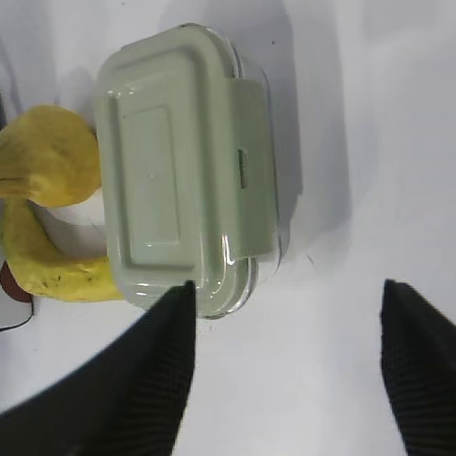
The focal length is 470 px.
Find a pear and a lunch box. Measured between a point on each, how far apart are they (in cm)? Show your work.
Pear: pixel (42, 160), depth: about 31.9 cm
Lunch box: pixel (187, 164), depth: about 22.8 cm
Offset in the image plane: about 11.7 cm
Depth offset = 31.9 - 22.8 = 9.1 cm
Distance = sqrt(offset in the image plane^2 + depth offset^2) = sqrt(11.7^2 + 9.1^2) = 14.8 cm
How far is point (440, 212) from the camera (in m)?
0.22
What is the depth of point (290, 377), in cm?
27.8
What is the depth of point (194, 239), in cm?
22.9
